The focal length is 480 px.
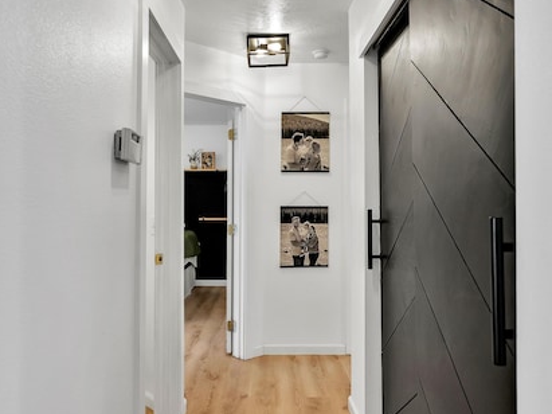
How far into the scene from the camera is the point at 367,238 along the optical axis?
258 centimetres

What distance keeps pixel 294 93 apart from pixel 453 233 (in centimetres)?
288

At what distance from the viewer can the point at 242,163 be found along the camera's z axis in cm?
405

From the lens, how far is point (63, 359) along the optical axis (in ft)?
3.83

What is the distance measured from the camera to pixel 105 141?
4.90 ft

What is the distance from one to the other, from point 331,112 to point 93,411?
328 cm

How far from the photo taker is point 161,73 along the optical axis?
9.25 feet

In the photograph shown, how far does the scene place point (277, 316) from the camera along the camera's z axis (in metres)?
4.17

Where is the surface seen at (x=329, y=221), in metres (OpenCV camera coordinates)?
(0.46, 0.12, 4.19)

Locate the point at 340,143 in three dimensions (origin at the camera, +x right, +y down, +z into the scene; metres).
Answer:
(0.56, -0.56, 4.17)

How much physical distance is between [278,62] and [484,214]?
252 centimetres

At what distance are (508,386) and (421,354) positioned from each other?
30.1 inches

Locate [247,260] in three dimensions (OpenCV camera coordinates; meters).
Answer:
(-0.24, 0.44, 4.05)

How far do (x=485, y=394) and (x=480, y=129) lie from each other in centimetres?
69

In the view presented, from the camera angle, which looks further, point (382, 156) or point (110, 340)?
point (382, 156)

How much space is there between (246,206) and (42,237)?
3014mm

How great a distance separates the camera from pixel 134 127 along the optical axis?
1863 mm

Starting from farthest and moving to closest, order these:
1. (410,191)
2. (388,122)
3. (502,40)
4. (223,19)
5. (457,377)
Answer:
1. (223,19)
2. (388,122)
3. (410,191)
4. (457,377)
5. (502,40)

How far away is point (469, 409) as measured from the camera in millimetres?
1388

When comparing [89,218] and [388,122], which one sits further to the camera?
[388,122]

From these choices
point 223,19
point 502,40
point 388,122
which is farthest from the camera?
point 223,19

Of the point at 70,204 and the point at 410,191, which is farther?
the point at 410,191

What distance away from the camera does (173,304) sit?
2816 mm
